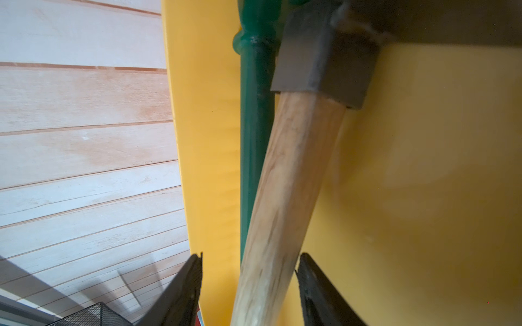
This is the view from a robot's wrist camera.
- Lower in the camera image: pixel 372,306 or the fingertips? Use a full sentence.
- Pixel 372,306 is lower in the camera image.
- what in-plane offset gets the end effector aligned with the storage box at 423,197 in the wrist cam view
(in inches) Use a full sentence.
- You point straight at the storage box at 423,197 after moving 2.6 inches right and 1.8 inches up.
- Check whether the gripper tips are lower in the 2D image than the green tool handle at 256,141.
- Yes.
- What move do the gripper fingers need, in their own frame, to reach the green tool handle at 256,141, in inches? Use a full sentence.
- From the current fingertip position, the green tool handle at 256,141 is reached by moving 0.1 inches right, 1.9 inches up and 1.6 inches forward.
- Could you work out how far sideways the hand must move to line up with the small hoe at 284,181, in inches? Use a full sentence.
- In the left-right direction, the small hoe at 284,181 is displaced from the claw by 0.5 inches right.
